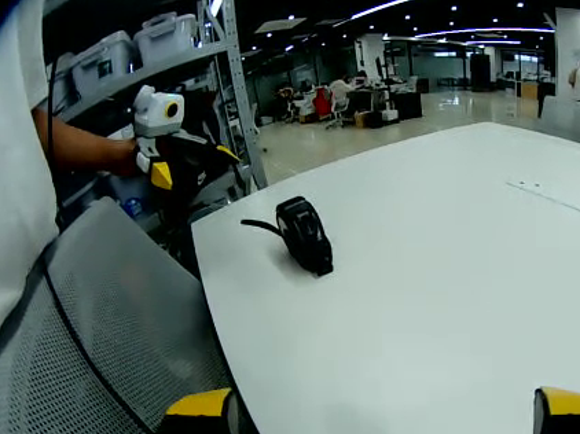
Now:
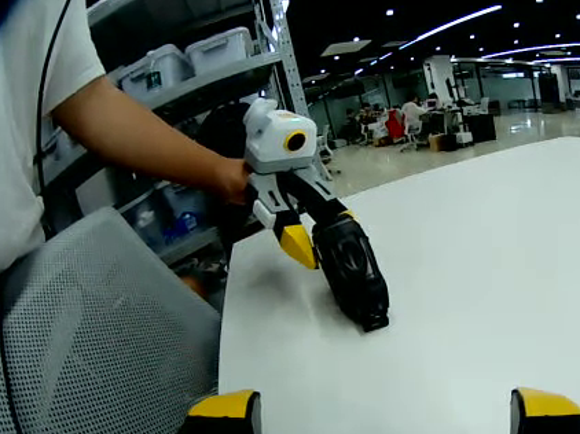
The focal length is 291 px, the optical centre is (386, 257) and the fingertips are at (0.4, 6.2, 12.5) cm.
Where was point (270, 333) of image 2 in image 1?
[243, 295]
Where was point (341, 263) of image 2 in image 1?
[301, 229]
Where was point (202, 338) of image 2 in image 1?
[191, 304]
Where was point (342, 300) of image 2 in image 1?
[301, 257]
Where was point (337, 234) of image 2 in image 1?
[297, 210]
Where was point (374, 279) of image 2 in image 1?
[322, 241]
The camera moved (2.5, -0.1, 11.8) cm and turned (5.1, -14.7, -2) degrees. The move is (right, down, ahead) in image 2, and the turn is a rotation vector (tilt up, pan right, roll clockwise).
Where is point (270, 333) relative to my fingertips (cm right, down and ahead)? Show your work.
Same point in image 1: (243, 295)
Lens distortion: too large to triangulate
Depth ≈ 27.4 cm
Right of the camera ≈ -11.9 cm
Down from the camera ≈ 7.8 cm
From the fingertips = (right, down, depth) - fingertips = (-11.9, 7.8, 27.4) - (0.4, 6.2, 12.5) = (-12.3, 1.6, 14.9) cm
Is that point where the fingertips would close? no
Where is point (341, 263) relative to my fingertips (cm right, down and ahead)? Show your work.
Same point in image 1: (301, 229)
Lens distortion: too large to triangulate
Depth ≈ 24.5 cm
Right of the camera = (x - centre x) · depth / focal length = (341 - 386) · 24.5 / 291 = -3.8 cm
Down from the camera = (y - centre y) · depth / focal length = (263 - 257) · 24.5 / 291 = 0.5 cm
From the fingertips = (right, down, depth) - fingertips = (-3.8, 0.5, 24.5) - (0.4, 6.2, 12.5) = (-4.2, -5.7, 12.0) cm
Is that point where the fingertips would close? no
